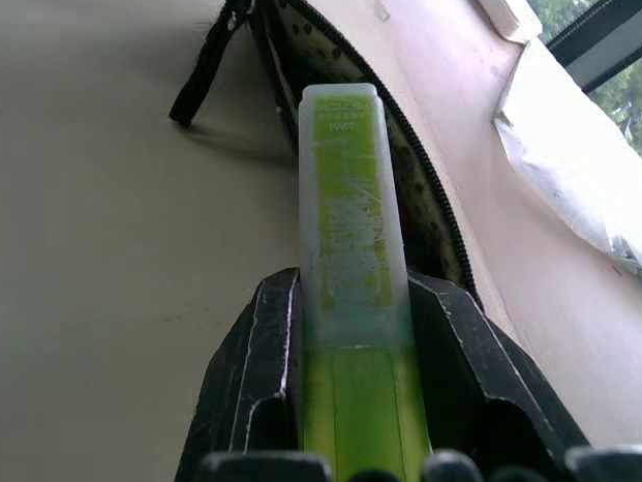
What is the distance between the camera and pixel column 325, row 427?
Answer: Pixel column 325, row 427 sits about 7.5 centimetres away.
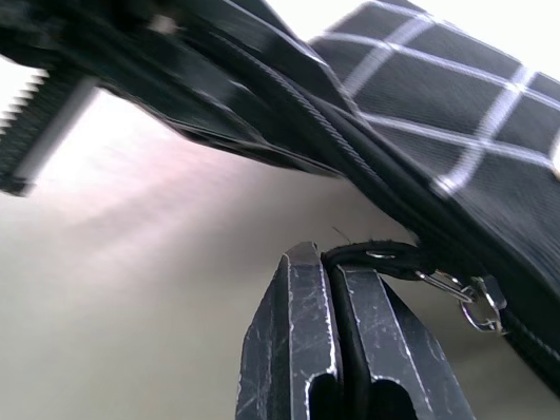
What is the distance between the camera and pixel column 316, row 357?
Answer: Pixel column 316, row 357 sits about 6.0 centimetres away.
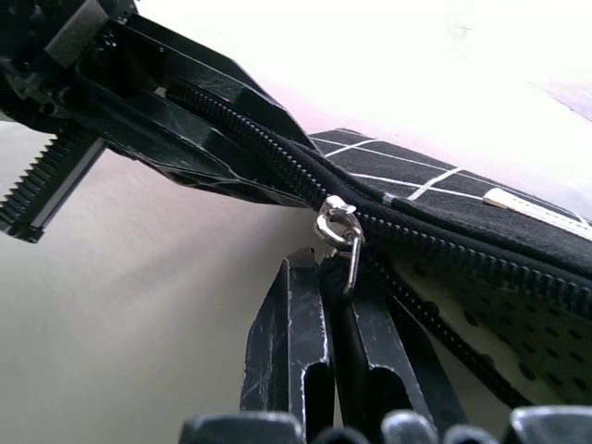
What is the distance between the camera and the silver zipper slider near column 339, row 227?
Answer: The silver zipper slider near column 339, row 227 sits about 7.4 centimetres away.
